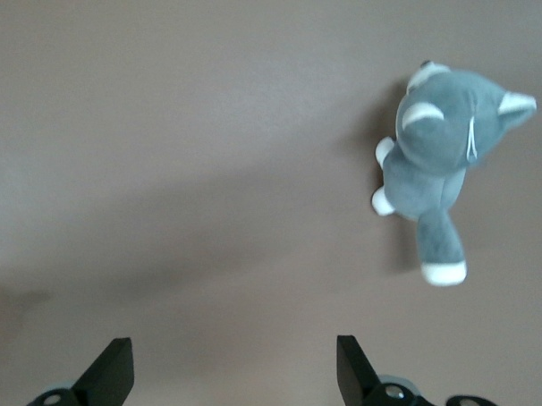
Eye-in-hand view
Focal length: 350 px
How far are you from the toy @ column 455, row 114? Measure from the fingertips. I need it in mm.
335
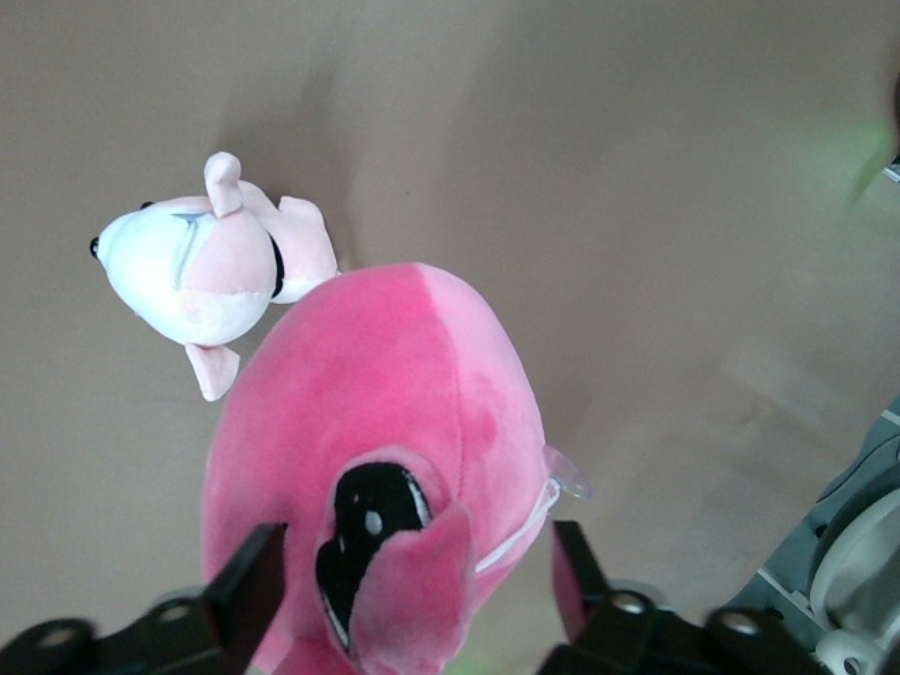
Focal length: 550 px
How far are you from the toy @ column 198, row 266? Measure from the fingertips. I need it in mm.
261
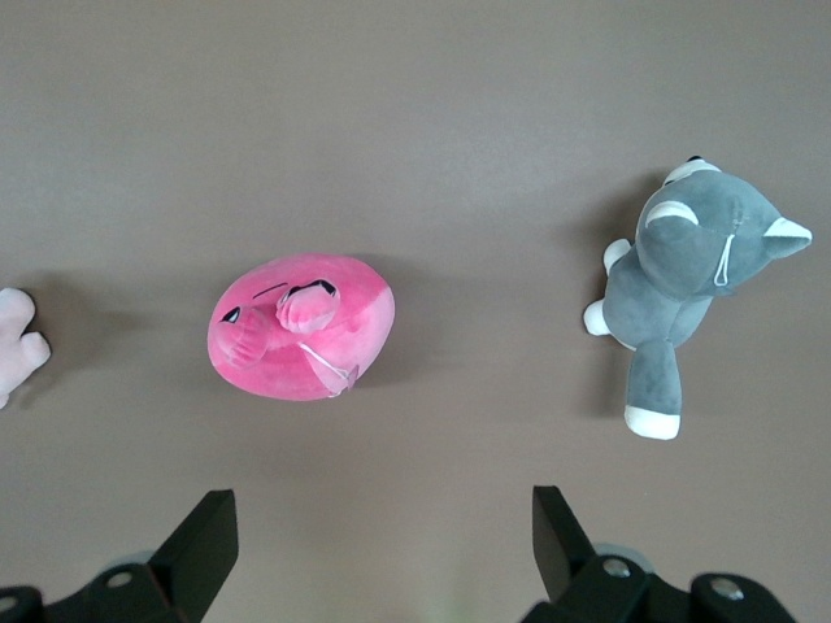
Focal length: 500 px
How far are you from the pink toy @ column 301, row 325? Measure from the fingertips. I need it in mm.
253
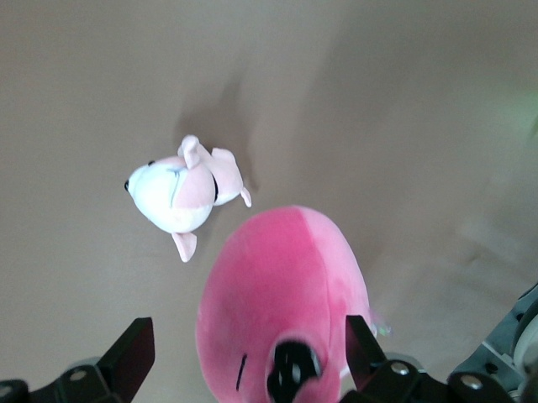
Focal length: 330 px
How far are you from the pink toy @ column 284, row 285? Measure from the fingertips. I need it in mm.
55
